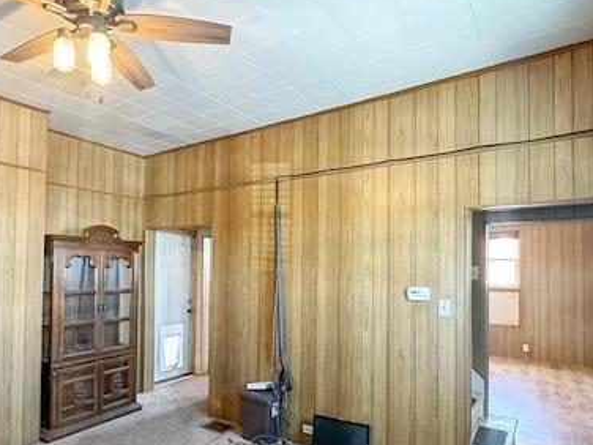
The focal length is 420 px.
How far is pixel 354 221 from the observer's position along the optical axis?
3720 millimetres

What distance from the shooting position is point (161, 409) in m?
4.29

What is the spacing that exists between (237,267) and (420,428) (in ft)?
6.95

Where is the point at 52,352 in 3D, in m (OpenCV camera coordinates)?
(-2.22, 1.19, 3.44)

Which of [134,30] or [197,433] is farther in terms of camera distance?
[197,433]

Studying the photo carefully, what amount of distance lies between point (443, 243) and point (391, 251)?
375 mm

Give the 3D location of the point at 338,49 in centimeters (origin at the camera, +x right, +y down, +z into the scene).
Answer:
(23, -109, 290)

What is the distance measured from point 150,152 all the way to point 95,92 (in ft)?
5.65

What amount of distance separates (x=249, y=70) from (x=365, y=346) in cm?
232

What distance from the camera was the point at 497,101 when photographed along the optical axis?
10.8ft

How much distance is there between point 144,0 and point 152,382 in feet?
14.3

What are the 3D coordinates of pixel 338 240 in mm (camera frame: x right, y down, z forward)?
(324, 170, 3767)

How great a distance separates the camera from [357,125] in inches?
150

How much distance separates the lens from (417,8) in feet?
8.36

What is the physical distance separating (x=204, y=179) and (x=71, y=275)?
174 cm

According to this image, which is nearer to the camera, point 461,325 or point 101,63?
point 101,63

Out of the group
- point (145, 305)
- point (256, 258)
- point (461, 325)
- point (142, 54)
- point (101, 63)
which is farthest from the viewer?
point (145, 305)

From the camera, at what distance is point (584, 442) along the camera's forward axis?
4316 mm

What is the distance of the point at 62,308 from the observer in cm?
357

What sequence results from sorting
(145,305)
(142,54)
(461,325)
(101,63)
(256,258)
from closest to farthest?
(101,63) → (142,54) → (461,325) → (256,258) → (145,305)

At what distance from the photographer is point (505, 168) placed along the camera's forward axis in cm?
321

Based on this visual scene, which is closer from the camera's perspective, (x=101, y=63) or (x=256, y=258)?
(x=101, y=63)

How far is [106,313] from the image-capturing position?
4030 mm
